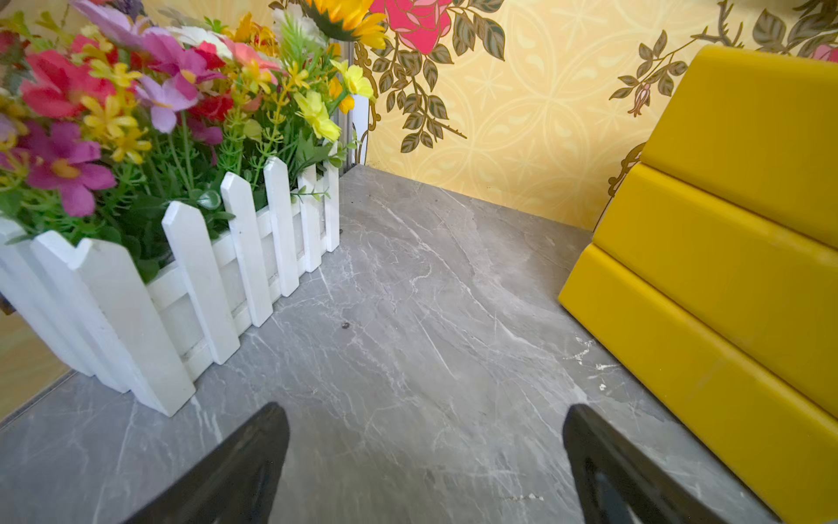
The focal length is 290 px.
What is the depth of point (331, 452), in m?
0.18
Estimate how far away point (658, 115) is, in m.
0.41
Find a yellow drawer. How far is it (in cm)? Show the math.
Pixel: (717, 394)
Edges: (678, 418), (741, 352)
Size in the image = √((741 − 678)² + (418 − 352)²) = 91 px
Real size ≈ 6.9 cm
Distance = focal length × real size ÷ size in the image = 290 × 6.9 ÷ 91 = 22.0 cm
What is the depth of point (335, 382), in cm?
21.7
